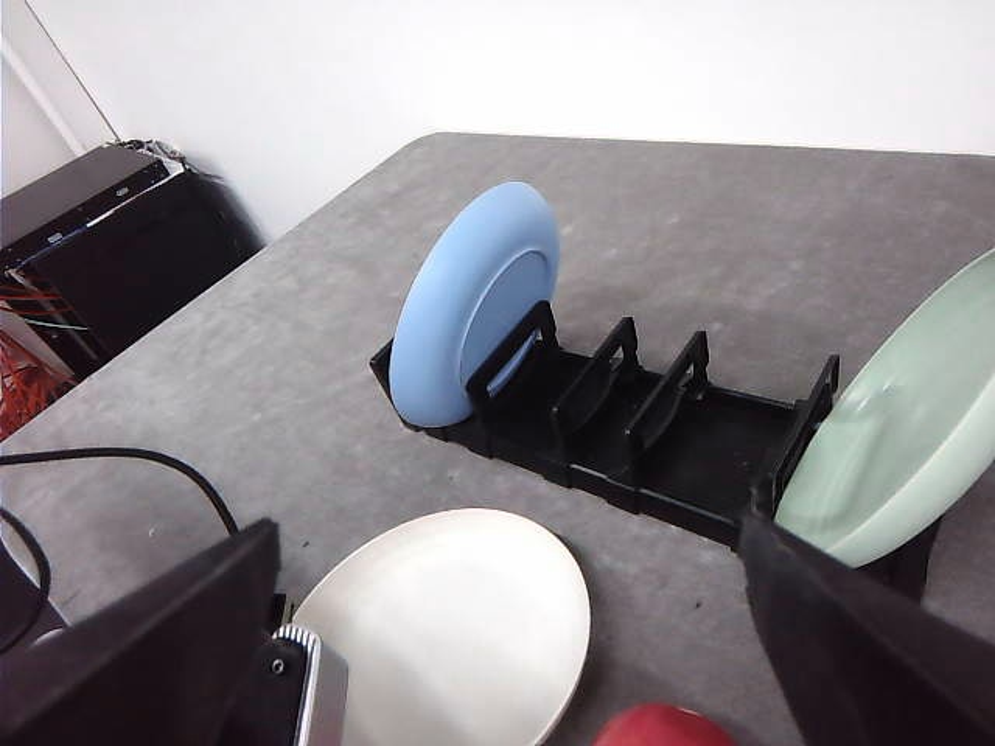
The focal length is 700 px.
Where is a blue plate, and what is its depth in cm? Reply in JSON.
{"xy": [467, 303], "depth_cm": 46.6}
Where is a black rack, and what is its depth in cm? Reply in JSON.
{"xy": [653, 428], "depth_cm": 47.6}
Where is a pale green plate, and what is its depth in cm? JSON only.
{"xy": [910, 435], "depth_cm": 41.3}
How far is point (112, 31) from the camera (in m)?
1.516
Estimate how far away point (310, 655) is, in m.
0.281
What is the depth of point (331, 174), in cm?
138.0
